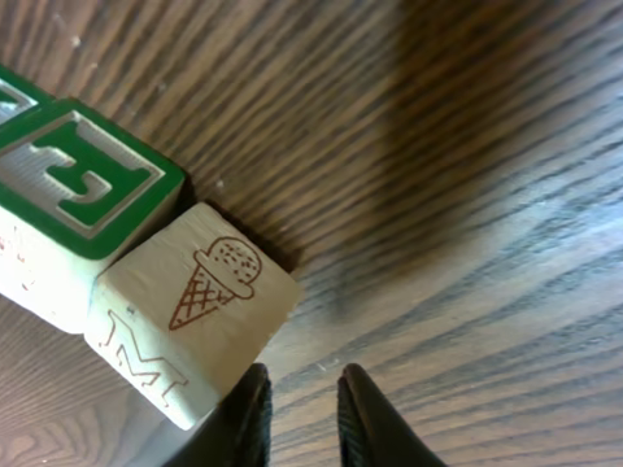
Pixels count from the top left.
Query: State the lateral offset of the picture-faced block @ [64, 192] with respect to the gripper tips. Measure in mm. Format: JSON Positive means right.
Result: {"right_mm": -42}
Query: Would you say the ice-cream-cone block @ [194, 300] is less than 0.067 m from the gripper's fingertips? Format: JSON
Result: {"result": true}
